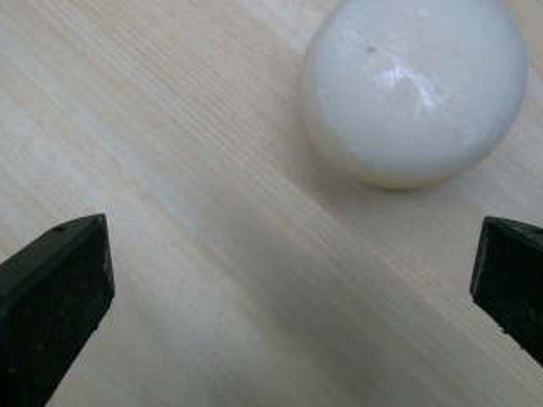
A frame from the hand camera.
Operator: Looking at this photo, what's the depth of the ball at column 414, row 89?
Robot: Roughly 10.5 cm.
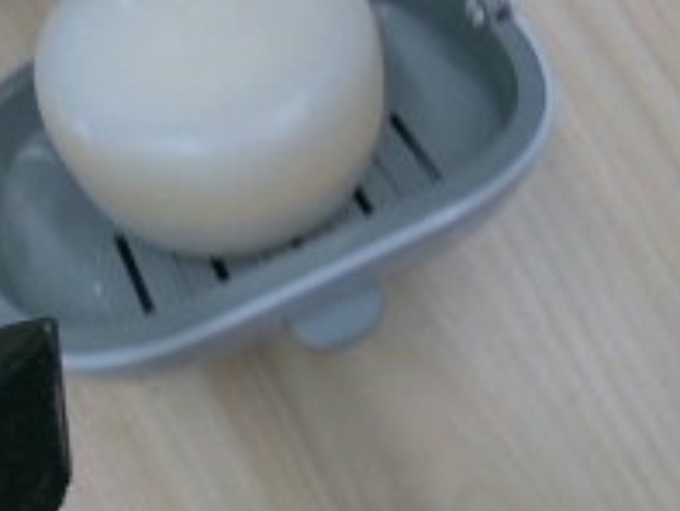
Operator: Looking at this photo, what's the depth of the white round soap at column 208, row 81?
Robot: Roughly 14.6 cm.
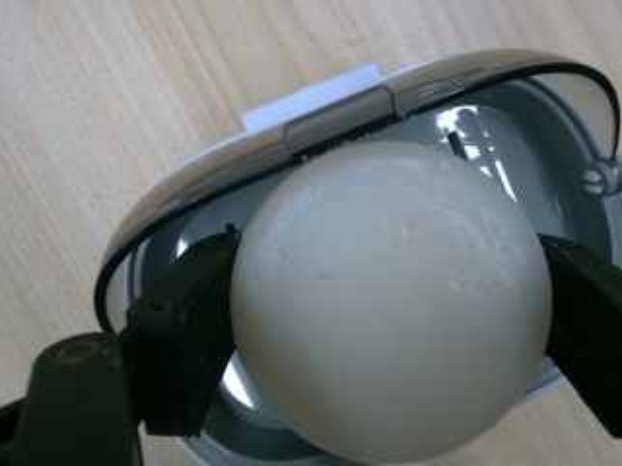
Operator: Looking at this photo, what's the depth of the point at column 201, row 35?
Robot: Roughly 14.3 cm.
